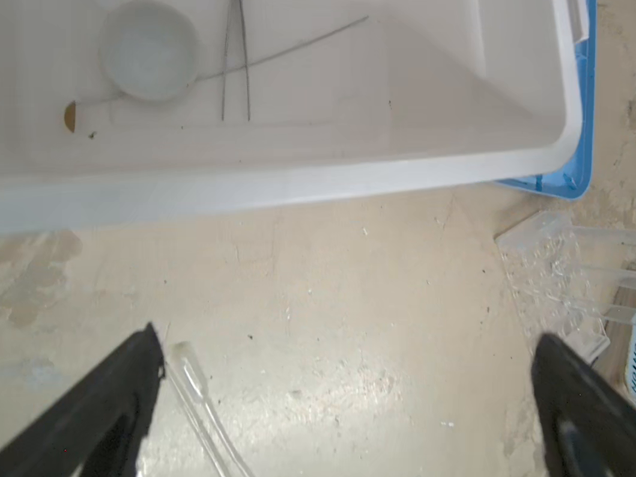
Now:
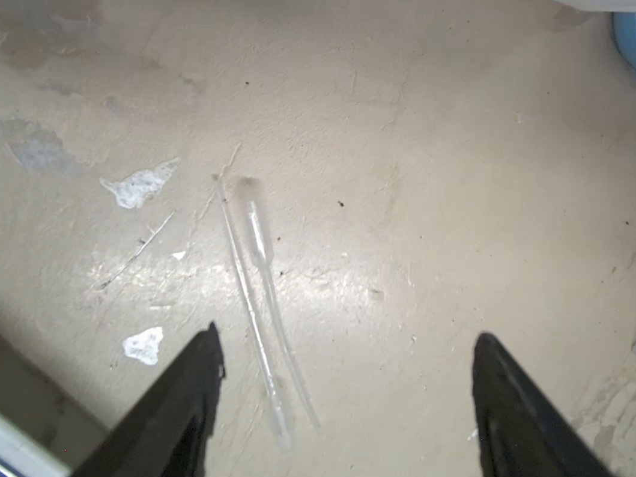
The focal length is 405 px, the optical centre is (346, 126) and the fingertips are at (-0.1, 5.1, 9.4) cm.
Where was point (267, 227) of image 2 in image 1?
[201, 372]
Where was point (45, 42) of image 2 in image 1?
[34, 305]
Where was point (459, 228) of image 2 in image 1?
[346, 323]
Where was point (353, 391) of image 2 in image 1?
out of view
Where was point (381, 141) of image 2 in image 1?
[268, 283]
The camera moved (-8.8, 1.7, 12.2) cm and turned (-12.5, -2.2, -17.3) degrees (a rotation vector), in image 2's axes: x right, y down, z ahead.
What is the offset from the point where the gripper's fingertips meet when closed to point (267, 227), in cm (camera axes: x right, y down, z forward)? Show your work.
Same point in image 1: (201, 372)
Lens distortion: small
Corrected for the turn = (201, 372) rotated by (12.5, 2.2, 17.3) degrees = (183, 218)
Disparity in x = 183 - 267 = -84 px
Pixels from centre = 183 - 346 = -163 px
Depth = (focal length · move right - pixels from centre · move ahead) / disparity = (405 · (-8.8) - (-163) · 12.2) / (-84) = (-3564 - (-1988.6)) / (-84) = -1575.4 / (-84) = 18.8 cm
Right of the camera ≈ -3.7 cm
Down from the camera ≈ 4.3 cm
Offset = (right, down, depth) - fingertips = (-3.7, 4.3, 18.8) - (-0.1, 5.1, 9.4) = (-3.6, -0.8, 9.4) cm
Between the fingers? no
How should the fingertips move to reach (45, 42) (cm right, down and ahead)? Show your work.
Same point in image 1: (34, 305)
Lens distortion: small, but non-square pixels can throw off triangulation
Depth ≈ 15.1 cm
Right of the camera ≈ -11.2 cm
Down from the camera ≈ -2.9 cm
Offset = (right, down, depth) - fingertips = (-11.2, -2.9, 15.1) - (-0.1, 5.1, 9.4) = (-11.1, -8.0, 5.7) cm
Between the fingers? no
